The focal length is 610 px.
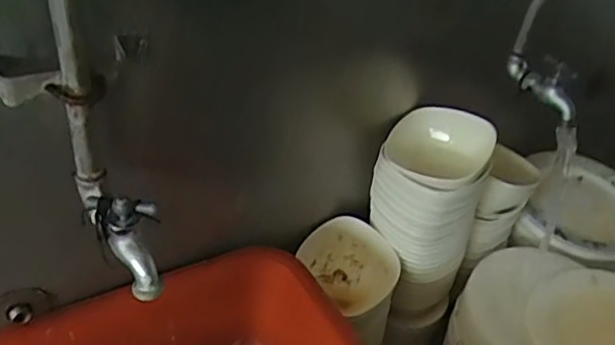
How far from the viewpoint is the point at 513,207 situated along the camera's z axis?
2.862 ft

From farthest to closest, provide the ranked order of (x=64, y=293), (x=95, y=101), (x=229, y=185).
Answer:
(x=229, y=185)
(x=64, y=293)
(x=95, y=101)

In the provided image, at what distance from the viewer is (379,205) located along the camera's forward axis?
81.8 cm

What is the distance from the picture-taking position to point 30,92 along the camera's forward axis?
0.462 meters

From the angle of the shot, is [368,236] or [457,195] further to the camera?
[368,236]

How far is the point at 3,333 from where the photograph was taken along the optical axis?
62.6cm

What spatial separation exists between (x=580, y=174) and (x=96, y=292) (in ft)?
2.689

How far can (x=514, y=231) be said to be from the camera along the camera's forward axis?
95.3cm

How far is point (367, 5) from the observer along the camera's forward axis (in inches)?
34.66

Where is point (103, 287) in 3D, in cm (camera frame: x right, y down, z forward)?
(-22.0, 12.4, 65.2)

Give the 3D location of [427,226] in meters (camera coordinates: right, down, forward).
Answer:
(0.152, 0.069, 0.767)

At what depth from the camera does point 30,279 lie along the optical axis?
623 millimetres

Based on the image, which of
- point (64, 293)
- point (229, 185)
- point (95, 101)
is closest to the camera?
point (95, 101)

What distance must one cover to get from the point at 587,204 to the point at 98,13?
0.831 meters

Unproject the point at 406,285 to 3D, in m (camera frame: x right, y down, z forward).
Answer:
(0.139, 0.160, 0.857)

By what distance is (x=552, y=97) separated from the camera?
2.427ft

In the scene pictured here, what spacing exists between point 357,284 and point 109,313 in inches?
13.55

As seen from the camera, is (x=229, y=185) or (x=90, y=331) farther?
(x=229, y=185)

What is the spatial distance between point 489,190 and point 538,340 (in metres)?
0.205

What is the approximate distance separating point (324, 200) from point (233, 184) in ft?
0.471

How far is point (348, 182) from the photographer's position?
2.860 feet

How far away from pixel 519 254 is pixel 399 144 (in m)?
0.279

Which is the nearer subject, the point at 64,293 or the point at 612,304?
the point at 64,293
